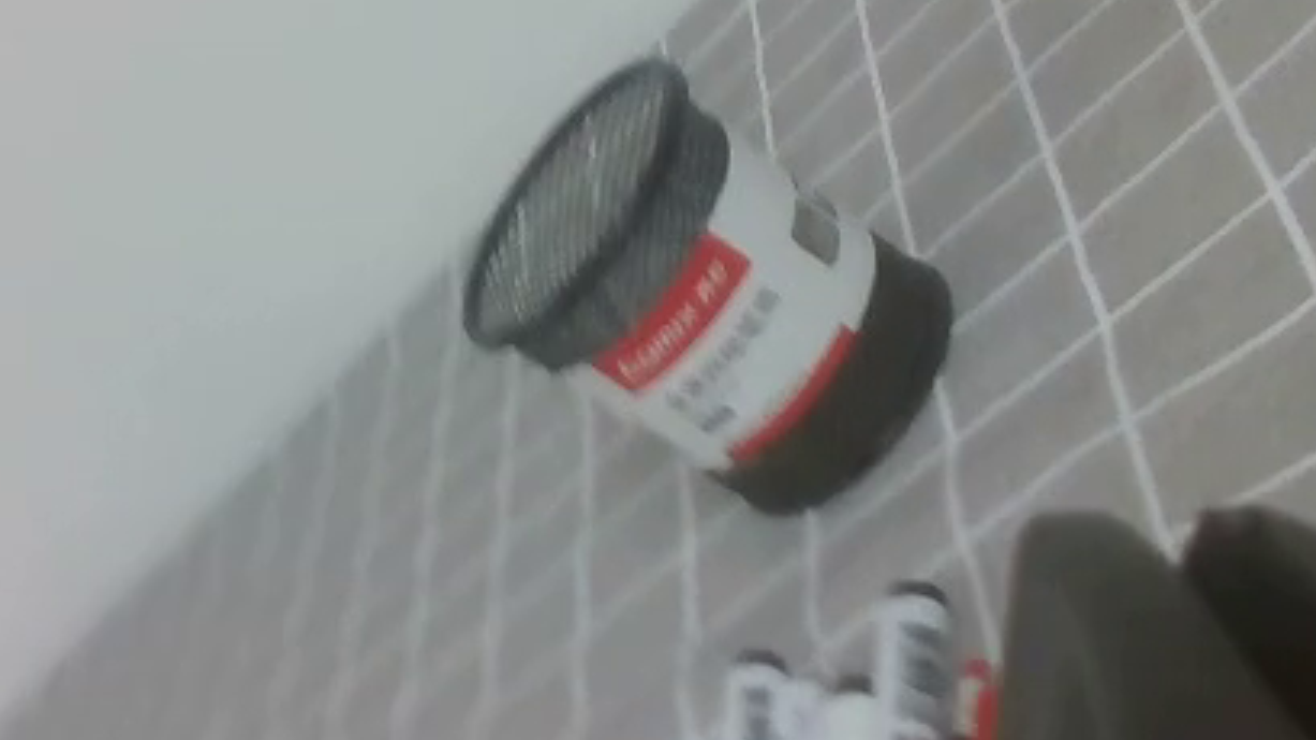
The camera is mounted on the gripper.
Work out how long the pen holder is. Report lengths in m. No need to be exact. 0.13 m
Teleop here, how wide is the pen holder so I can set the jaws (m)? No need to be exact. 0.07 m
Let me check the distance from the pen holder seen at column 715, row 307 to the grey checked cloth seen at column 1208, row 33. Report lengths in m. No need to be exact. 0.14 m
